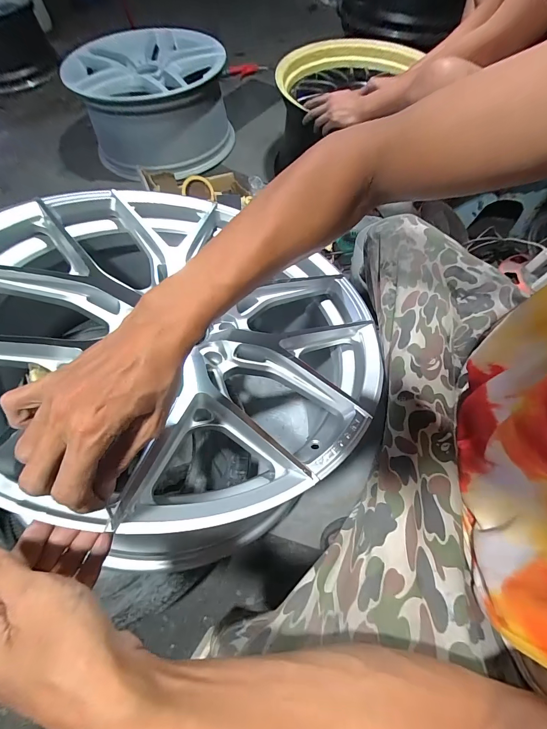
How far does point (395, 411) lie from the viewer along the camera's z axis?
37.0 centimetres

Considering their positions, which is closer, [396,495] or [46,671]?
[46,671]

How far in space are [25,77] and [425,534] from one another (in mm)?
2425

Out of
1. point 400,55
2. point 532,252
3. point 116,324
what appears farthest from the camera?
point 400,55

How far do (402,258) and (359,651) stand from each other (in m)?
0.470

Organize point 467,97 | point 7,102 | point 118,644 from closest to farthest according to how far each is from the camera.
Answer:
point 118,644
point 467,97
point 7,102

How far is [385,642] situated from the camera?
248mm

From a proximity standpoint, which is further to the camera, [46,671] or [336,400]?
[336,400]

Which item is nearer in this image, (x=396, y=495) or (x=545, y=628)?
(x=545, y=628)

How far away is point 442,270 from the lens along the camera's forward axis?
47.3 cm

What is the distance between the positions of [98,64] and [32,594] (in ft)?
4.940

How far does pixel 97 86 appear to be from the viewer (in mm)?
975

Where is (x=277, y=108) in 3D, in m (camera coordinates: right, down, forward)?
(0.017, -1.020, 1.256)

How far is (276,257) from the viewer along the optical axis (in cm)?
26.3

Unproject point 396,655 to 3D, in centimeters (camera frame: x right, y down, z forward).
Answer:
(8.6, 20.2, 21.9)

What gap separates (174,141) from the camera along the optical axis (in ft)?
3.614

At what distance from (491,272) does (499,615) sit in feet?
1.418

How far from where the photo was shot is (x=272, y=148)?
1177 mm

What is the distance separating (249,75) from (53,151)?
0.974 m

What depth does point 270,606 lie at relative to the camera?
0.566 meters

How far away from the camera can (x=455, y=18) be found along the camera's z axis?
1038 millimetres

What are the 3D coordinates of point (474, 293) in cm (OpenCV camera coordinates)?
(29.3, -10.4, 45.9)

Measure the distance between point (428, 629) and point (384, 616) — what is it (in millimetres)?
38
